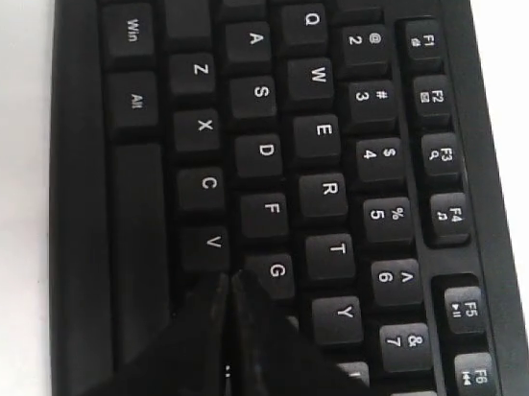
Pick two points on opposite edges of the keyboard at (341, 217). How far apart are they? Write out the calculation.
True size ≈ 14.5 cm
Opposite edges: (51, 217), (504, 217)
Size in the image = 504 − 51 = 453 px
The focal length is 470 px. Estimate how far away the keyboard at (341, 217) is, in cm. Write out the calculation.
Distance from the camera = focal length × true size / size in the image = 470 × 14.5 / 453 = 15.0 cm
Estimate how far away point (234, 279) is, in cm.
11.0
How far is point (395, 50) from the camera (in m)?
0.16
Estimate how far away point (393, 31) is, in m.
0.16
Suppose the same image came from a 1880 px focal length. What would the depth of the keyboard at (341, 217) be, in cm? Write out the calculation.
Distance from the camera = focal length × true size / size in the image = 1880 × 14.5 / 453 = 60.2 cm
